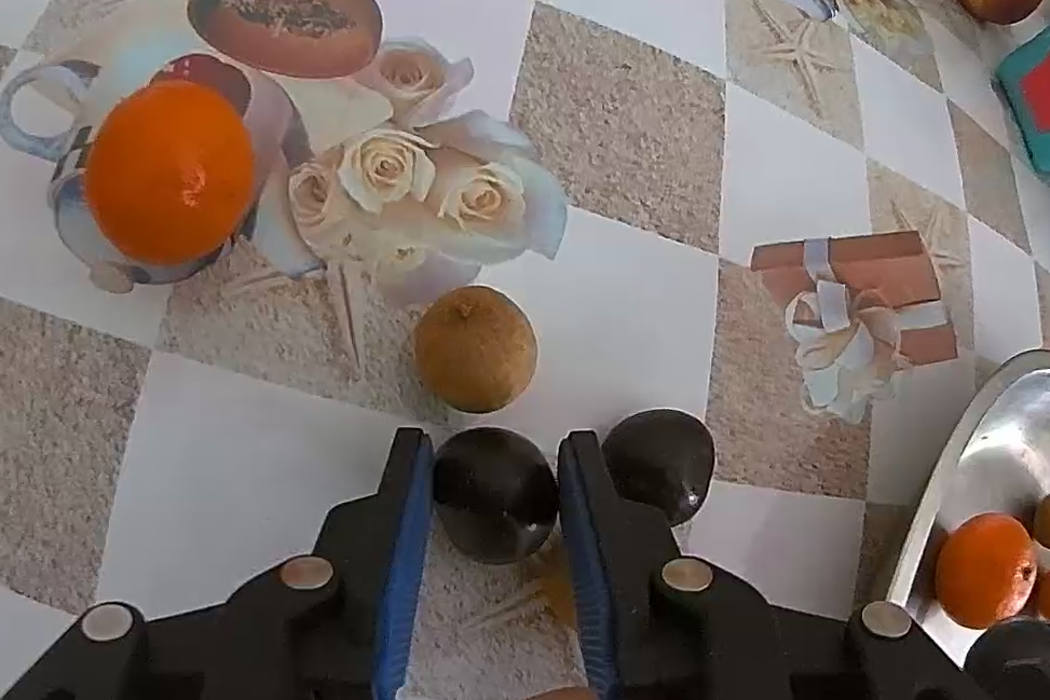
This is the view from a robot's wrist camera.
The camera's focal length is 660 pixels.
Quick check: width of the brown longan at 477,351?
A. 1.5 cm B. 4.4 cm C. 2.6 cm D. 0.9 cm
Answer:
C. 2.6 cm
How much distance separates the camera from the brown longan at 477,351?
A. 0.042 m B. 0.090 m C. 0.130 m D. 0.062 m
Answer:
C. 0.130 m
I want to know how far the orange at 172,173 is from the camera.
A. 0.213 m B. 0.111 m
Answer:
B. 0.111 m
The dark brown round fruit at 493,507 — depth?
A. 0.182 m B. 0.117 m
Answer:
B. 0.117 m
